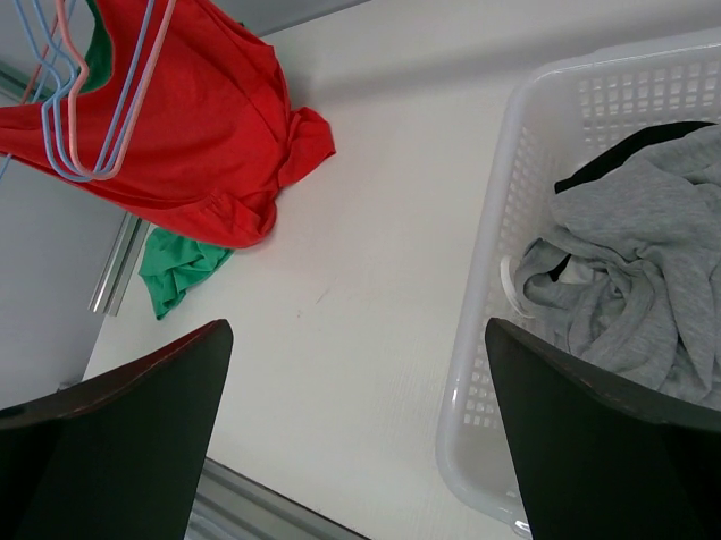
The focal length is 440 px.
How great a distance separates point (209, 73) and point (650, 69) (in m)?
0.518

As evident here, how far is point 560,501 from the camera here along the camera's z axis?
3.72 inches

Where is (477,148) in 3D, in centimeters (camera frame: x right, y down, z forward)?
(13.2, -13.7, 49.9)

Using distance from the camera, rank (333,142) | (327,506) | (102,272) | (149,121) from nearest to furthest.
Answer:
(327,506) < (149,121) < (333,142) < (102,272)

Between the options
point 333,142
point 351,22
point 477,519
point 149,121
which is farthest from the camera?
point 351,22

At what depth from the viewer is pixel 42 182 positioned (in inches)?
29.80

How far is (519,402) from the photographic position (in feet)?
0.390

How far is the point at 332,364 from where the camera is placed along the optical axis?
51.1cm

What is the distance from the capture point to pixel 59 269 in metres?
0.795

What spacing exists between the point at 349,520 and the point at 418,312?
22.2 cm

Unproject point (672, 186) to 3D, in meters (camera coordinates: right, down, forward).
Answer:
(0.200, -0.053, 0.281)

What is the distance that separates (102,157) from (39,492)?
526 millimetres

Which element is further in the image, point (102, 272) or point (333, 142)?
point (102, 272)

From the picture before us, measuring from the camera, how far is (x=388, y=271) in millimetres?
510

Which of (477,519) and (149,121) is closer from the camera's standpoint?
(477,519)

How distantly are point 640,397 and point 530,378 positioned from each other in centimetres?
3.2

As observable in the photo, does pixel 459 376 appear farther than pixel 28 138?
No

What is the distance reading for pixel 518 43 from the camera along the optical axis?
0.515 m

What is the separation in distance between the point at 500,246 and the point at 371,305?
0.192m

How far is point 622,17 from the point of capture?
45.6 cm

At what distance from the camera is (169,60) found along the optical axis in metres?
0.569

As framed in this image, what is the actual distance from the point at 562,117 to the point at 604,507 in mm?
368

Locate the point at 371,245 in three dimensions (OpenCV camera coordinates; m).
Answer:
(0.014, -0.029, 0.535)
